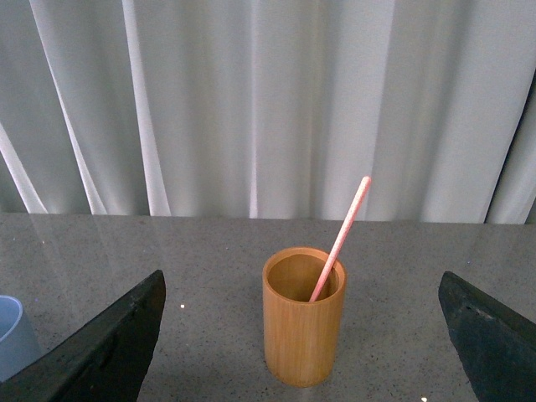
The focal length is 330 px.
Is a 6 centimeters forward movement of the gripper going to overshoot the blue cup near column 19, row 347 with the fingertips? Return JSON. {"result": false}
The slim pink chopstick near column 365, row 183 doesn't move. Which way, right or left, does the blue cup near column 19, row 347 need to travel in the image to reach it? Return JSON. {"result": "right"}
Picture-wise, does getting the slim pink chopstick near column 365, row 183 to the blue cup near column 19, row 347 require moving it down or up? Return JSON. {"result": "down"}
